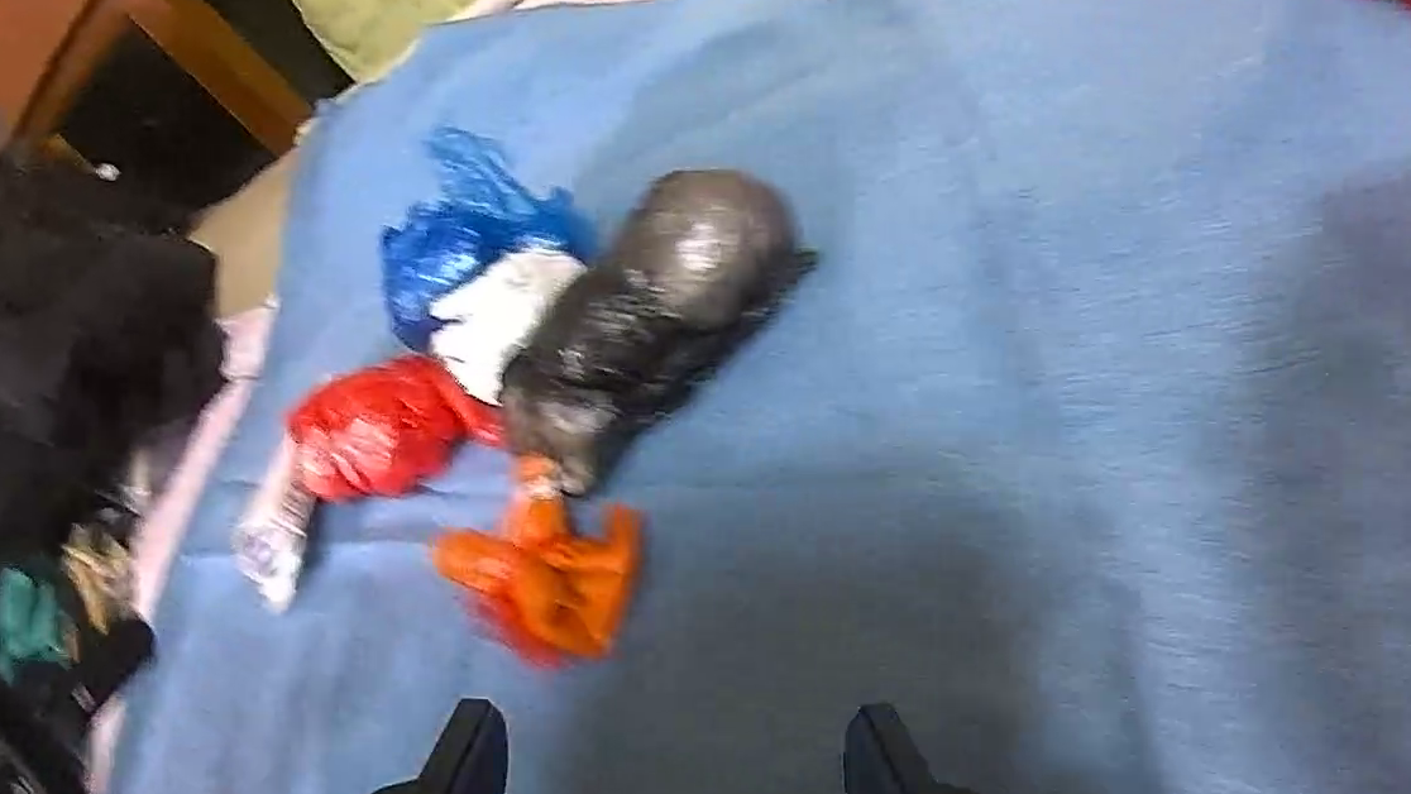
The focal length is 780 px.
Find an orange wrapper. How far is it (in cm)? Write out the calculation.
Position in the image: (548, 579)
Opposite edges: (488, 627), (616, 507)
Size in the image = sqrt((616 - 488)^2 + (627 - 507)^2) = 175 px
Physical size ≈ 5.3 cm
Distance = focal length * physical size / size in the image = 780 * 5.3 / 175 = 23.6 cm
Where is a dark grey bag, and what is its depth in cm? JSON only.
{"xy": [655, 302], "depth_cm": 22.5}
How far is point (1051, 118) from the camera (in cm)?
22.7
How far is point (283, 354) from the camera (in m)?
0.54
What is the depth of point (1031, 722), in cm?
14.2
